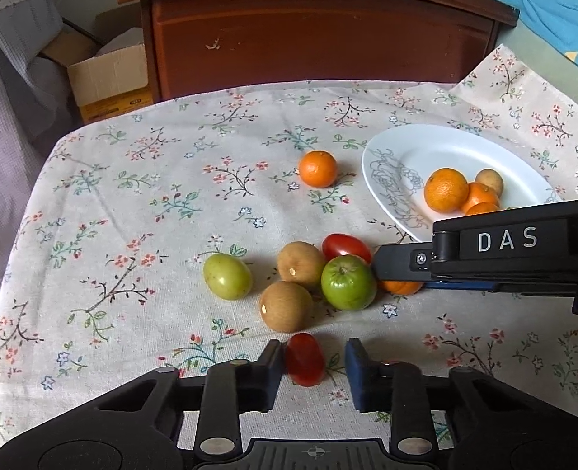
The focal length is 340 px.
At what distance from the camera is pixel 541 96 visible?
0.309 metres

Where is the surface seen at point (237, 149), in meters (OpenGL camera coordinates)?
(-0.047, 0.077, -0.295)

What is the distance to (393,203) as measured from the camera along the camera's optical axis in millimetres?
229

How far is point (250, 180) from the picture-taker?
10.29 inches

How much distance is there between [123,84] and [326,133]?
1.062 feet

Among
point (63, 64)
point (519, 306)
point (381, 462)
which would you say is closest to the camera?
point (381, 462)

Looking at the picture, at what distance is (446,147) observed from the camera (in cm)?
30.6

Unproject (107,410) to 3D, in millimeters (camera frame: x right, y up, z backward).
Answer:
(-49, -44, -71)

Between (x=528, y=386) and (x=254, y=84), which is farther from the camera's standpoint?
(x=254, y=84)

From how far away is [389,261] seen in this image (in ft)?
0.542

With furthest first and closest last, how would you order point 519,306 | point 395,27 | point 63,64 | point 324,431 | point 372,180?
point 63,64 > point 395,27 > point 372,180 > point 519,306 > point 324,431

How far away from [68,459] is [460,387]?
0.318ft

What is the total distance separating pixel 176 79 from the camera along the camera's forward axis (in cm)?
33.5

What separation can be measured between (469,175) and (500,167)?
50mm

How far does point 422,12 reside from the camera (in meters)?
0.324

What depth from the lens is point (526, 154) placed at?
32.2 cm

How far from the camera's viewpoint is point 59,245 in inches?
8.50

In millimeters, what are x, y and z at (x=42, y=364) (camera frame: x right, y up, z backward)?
(-149, -71, -150)

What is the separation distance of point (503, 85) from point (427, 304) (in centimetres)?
36.4

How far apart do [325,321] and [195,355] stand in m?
0.072

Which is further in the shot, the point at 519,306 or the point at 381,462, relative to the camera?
the point at 519,306

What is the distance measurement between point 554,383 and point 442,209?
0.474 ft

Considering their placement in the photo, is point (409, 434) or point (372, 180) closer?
point (409, 434)
